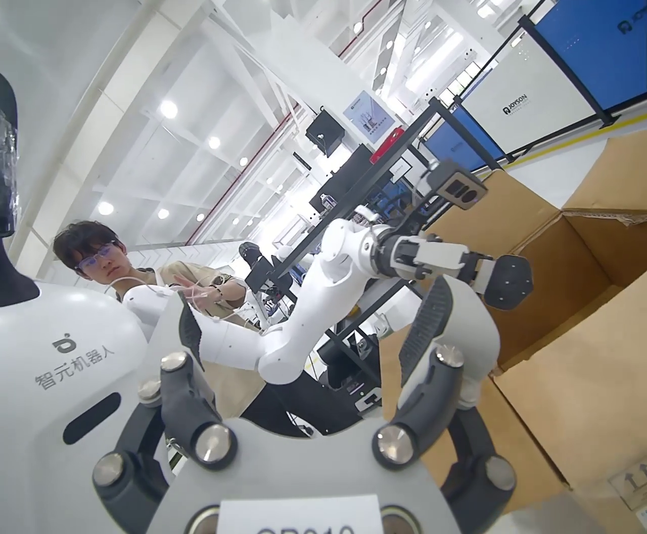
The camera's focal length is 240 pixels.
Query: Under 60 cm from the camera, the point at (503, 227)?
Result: Yes.
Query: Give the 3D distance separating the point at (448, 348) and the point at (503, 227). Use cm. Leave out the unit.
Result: 41.3
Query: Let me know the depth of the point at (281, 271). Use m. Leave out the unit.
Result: 0.868
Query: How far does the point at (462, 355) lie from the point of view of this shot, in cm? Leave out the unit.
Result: 7.3
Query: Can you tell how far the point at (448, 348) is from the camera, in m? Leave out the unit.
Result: 0.075
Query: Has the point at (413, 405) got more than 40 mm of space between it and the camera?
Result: Yes.
